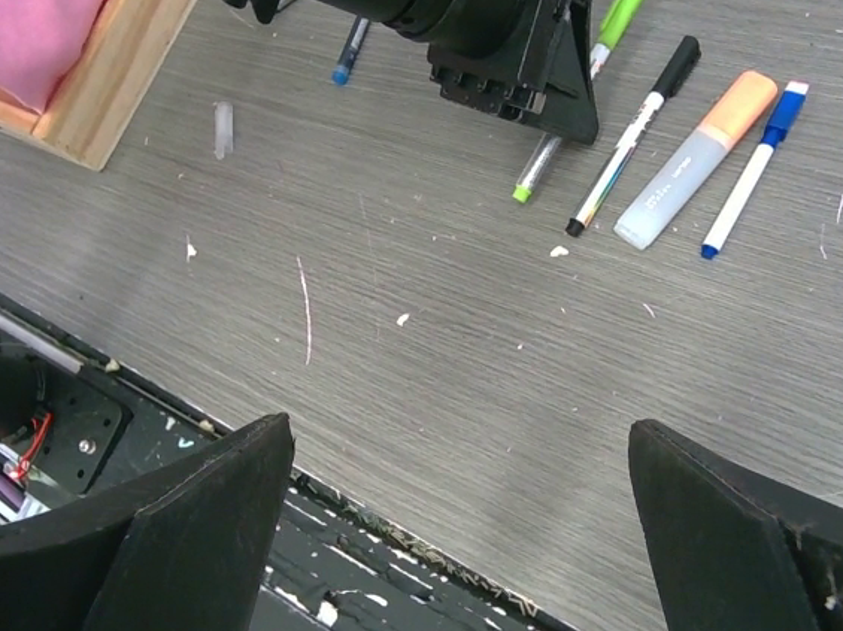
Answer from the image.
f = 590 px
Which direction, left or right in the image, do you nudge the blue-ended pen at x=788, y=108 to move it nearer the green-ended pen at x=545, y=151?
[1] right [2] left
2

If this image were projected onto a thin translucent screen, which side of the green-ended pen at x=545, y=151 would the blue-ended pen at x=788, y=108 seem to be on, right or left, to someone standing beside the projector?
[1] left [2] right
2

